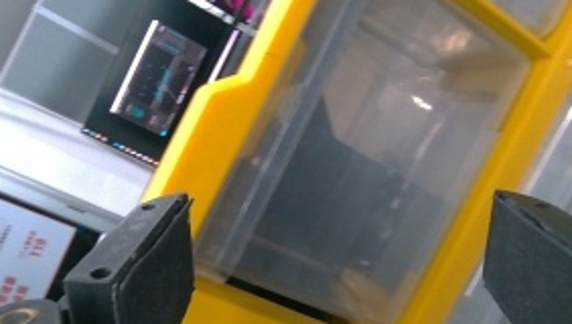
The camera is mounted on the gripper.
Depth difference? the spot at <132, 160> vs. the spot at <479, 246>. 130.5 centimetres
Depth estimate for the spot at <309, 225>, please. 14.6 centimetres
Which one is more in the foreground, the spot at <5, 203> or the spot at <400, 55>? The spot at <400, 55>
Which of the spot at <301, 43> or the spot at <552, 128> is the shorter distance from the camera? The spot at <301, 43>
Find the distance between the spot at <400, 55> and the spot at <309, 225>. 6.4 centimetres
